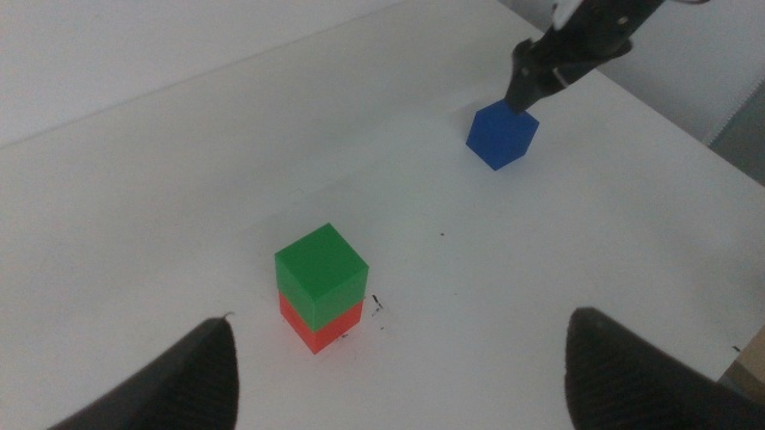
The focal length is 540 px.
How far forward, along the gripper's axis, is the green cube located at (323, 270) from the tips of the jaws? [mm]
About 262 mm.
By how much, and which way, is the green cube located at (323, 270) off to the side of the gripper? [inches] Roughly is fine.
Left 2 in.
